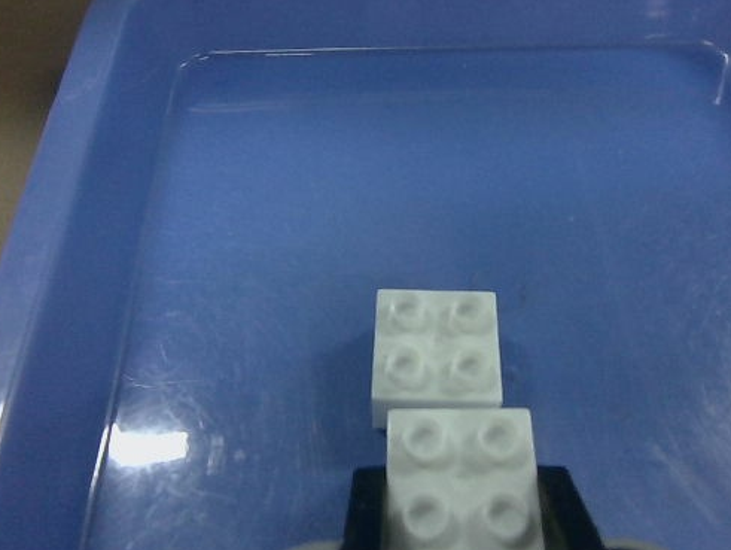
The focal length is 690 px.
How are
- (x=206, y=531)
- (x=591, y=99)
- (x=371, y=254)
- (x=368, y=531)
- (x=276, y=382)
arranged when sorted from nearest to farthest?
(x=368, y=531) → (x=206, y=531) → (x=276, y=382) → (x=371, y=254) → (x=591, y=99)

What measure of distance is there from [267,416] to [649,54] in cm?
20.6

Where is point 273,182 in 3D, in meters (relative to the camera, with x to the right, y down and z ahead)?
(-0.031, -0.031, 0.237)

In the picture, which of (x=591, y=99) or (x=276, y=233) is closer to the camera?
(x=276, y=233)

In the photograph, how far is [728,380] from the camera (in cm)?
19.0

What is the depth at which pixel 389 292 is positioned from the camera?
0.609 feet

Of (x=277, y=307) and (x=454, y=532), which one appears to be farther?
(x=277, y=307)

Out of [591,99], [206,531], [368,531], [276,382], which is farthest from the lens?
[591,99]

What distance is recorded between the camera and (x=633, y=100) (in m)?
0.255

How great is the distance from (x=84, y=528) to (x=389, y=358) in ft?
0.277

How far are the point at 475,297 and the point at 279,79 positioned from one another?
0.431ft

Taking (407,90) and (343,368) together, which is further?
(407,90)

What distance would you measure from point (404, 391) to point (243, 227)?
0.086m

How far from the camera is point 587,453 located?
0.589ft

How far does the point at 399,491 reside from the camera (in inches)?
5.81

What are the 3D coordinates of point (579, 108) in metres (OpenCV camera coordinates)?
(0.080, -0.062, 0.254)

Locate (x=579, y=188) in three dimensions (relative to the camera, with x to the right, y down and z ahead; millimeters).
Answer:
(73, -29, 232)

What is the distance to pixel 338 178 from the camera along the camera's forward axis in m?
0.237

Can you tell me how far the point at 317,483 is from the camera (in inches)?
7.01

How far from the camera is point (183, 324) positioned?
20.6cm

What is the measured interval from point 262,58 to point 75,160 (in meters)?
0.095

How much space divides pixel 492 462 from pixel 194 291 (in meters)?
0.107

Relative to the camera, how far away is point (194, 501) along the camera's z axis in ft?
0.580
